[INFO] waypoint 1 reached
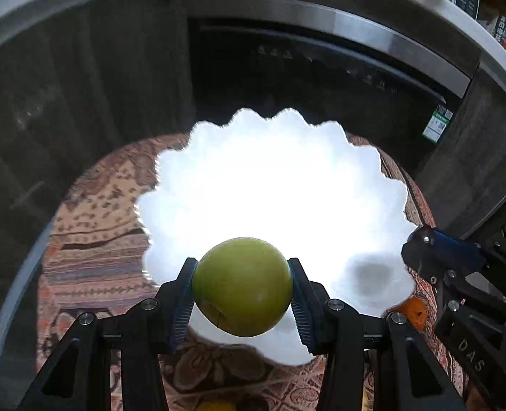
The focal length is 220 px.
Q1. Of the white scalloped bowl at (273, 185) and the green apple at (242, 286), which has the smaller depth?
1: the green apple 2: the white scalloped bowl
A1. 1

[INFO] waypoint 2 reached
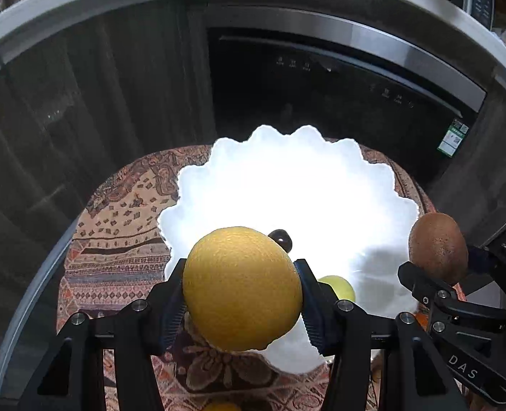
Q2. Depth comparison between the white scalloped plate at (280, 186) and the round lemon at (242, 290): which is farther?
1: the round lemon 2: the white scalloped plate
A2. 2

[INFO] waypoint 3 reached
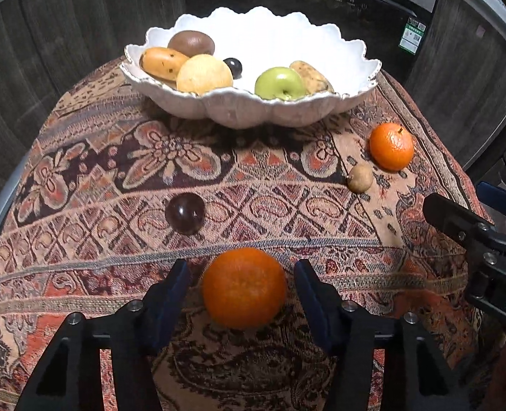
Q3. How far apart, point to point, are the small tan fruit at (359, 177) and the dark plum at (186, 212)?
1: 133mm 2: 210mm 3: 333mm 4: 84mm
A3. 1

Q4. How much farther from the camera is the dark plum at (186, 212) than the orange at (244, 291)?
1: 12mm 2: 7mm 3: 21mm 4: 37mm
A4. 4

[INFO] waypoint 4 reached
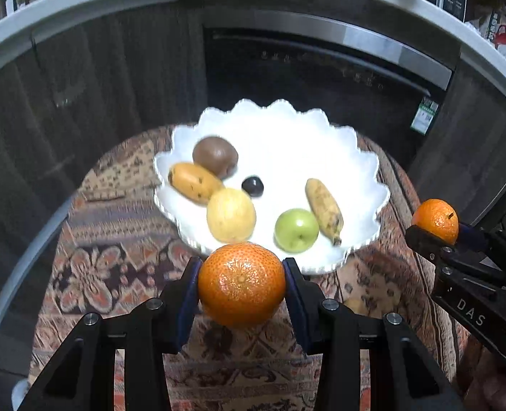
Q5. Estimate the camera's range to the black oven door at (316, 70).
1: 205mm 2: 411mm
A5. 2

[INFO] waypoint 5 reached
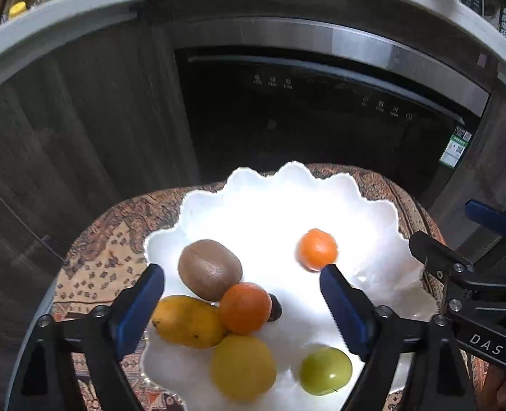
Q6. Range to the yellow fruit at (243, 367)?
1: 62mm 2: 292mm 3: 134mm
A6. 3

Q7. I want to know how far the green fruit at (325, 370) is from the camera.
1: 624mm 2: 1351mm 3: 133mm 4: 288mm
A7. 3

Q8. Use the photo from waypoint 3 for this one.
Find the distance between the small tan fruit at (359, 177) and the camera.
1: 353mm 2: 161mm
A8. 2

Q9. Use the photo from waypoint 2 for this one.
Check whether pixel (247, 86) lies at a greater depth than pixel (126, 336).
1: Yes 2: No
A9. 1

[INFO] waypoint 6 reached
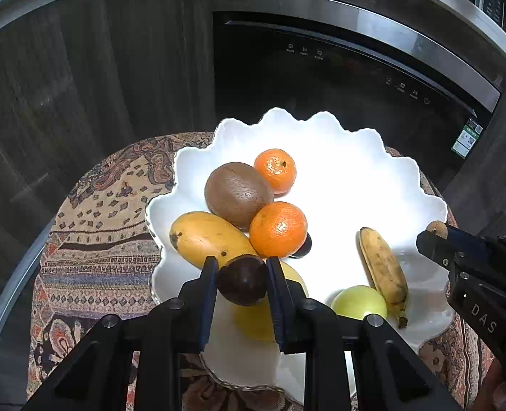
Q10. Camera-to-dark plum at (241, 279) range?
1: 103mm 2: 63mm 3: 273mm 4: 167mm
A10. 1

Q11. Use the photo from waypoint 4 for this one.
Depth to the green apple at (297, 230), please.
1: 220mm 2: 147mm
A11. 1

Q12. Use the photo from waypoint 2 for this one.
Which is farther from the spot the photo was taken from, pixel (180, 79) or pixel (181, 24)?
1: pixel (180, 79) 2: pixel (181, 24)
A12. 1

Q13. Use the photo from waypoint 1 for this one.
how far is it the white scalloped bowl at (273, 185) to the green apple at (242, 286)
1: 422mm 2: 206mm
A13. 2

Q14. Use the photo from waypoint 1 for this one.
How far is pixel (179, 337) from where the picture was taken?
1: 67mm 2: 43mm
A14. 1

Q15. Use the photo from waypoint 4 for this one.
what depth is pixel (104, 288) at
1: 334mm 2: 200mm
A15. 2

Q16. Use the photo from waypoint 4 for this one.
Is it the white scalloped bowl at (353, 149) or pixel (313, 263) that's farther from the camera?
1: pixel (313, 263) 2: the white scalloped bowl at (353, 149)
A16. 2

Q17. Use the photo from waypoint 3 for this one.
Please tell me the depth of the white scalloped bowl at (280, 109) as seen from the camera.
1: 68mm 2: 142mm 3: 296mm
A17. 2

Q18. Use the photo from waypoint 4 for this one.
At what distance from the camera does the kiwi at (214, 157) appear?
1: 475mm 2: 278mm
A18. 2

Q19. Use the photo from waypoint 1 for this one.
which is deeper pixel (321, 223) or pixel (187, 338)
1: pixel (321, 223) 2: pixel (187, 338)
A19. 1

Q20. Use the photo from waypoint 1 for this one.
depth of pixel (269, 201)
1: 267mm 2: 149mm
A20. 1

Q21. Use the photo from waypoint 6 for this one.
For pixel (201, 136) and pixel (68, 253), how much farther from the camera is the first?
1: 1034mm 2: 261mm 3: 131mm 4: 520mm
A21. 3

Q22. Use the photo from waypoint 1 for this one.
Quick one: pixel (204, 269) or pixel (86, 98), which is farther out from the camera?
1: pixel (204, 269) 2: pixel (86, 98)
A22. 2

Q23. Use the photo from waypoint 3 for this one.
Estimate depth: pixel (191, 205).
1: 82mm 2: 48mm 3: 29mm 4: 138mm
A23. 4

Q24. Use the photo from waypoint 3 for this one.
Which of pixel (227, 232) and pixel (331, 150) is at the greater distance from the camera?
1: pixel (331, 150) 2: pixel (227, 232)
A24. 1

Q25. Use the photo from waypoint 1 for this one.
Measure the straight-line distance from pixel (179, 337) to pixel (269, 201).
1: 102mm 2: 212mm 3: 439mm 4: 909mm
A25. 2

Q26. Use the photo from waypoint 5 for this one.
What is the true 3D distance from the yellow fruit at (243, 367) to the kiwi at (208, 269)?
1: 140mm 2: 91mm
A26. 2

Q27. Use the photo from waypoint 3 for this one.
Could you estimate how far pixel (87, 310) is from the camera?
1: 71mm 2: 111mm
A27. 2

